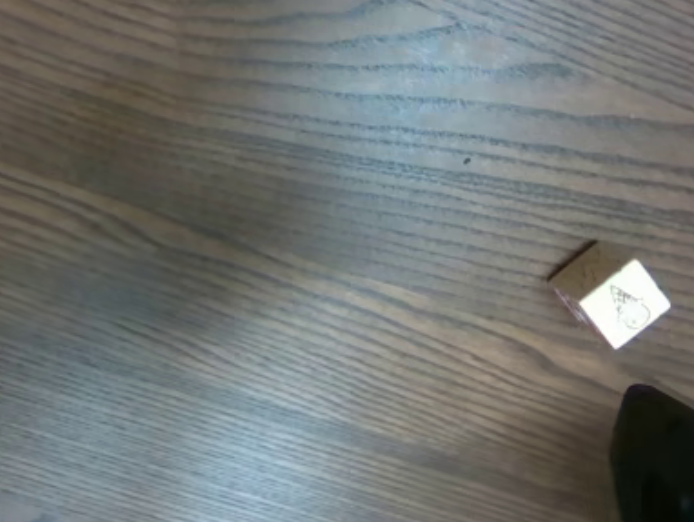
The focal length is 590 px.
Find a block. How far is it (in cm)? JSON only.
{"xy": [609, 291], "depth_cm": 24.8}
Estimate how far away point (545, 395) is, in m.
0.289
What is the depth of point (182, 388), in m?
0.278
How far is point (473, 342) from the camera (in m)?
0.282
